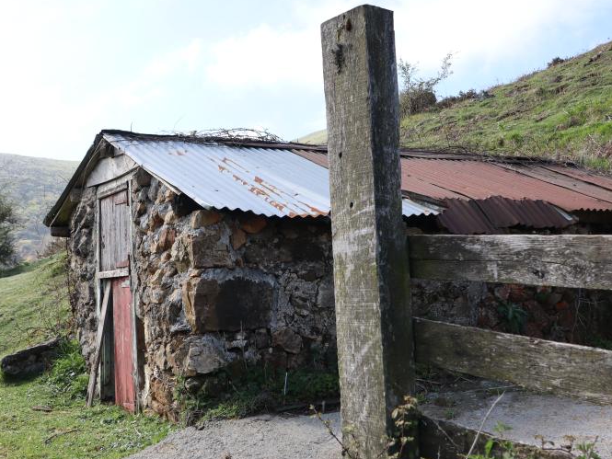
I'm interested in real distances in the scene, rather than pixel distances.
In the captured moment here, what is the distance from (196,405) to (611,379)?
4.84 metres

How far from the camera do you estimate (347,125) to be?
2.57m

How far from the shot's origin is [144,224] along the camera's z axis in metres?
7.36

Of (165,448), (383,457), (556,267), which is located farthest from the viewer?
(165,448)

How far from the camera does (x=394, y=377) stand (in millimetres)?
2438

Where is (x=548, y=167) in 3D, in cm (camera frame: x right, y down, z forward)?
(454, -115, 1151)

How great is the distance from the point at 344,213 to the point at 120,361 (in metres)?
6.47

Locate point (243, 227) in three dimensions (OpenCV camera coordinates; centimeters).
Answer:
(-67, -2, 642)

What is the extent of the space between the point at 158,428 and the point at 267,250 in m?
2.20

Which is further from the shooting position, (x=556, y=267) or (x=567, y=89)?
(x=567, y=89)

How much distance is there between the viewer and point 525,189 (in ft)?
28.5

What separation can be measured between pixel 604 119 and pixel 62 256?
1468 cm

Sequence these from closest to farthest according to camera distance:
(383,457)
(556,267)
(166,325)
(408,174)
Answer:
(556,267)
(383,457)
(166,325)
(408,174)

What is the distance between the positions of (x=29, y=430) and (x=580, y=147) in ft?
42.4

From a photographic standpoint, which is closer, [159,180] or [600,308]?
[159,180]

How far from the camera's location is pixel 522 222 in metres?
7.33

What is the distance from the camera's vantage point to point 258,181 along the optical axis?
7.07 meters

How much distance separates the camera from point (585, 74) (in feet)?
71.6

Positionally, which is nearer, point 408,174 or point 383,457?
point 383,457

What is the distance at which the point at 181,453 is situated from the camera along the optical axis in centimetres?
520

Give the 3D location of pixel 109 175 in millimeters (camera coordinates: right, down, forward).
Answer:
(-2732, -754, 8411)

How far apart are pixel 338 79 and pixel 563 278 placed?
1233mm

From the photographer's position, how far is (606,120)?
15.8 m
